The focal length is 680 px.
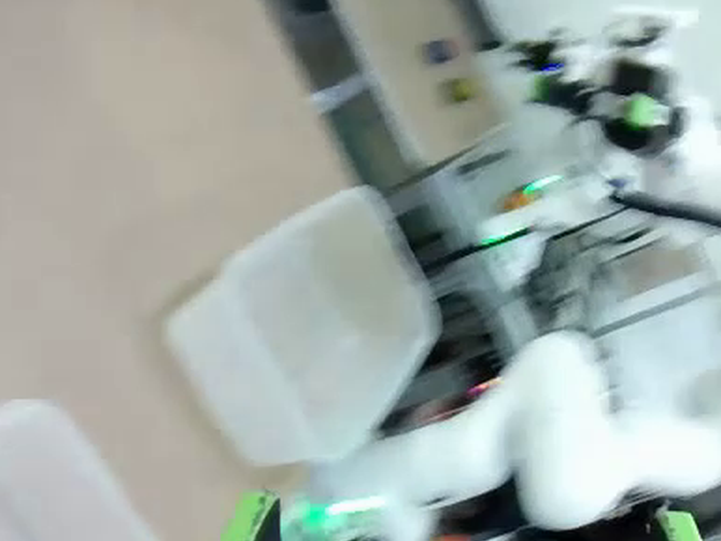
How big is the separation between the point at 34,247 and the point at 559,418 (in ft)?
1.98

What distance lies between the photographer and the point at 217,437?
615mm

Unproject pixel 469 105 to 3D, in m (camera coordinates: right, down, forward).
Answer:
(0.324, -0.510, 2.014)

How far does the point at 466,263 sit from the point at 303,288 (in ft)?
3.71

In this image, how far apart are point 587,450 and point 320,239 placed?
0.43 meters

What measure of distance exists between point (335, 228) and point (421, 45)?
1063 millimetres

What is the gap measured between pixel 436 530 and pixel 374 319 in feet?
1.18

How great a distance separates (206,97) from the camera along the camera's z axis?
0.80 meters

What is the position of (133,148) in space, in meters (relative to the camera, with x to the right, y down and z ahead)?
(-0.233, -0.128, 0.664)

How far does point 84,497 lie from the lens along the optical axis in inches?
18.54

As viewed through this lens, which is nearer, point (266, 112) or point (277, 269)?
point (277, 269)

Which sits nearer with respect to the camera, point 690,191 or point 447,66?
point 690,191

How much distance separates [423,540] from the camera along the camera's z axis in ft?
3.02

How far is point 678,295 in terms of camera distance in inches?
69.55

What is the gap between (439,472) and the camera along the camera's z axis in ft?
2.71

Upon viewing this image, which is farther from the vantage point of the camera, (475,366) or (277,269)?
(475,366)

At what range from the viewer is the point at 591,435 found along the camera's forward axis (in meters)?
0.75

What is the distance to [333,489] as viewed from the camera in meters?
0.90

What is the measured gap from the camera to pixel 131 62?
0.70 meters

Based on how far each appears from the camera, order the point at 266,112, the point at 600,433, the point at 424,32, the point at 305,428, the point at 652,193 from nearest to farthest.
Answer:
the point at 305,428 → the point at 652,193 → the point at 600,433 → the point at 266,112 → the point at 424,32

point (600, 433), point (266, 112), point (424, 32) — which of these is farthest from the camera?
point (424, 32)

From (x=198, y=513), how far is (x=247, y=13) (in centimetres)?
71.9

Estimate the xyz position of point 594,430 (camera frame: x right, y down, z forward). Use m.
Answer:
(0.278, 0.187, 0.755)
